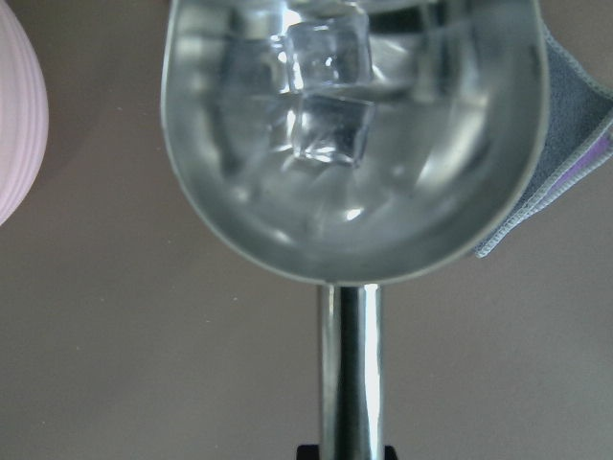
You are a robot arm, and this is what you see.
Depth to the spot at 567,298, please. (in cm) 28.9cm.
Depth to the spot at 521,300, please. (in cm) 29.1cm.
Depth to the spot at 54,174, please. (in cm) 29.5cm.
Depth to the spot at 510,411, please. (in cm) 30.0cm.
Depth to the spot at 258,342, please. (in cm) 30.2cm.
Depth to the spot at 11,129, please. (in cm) 22.2cm.
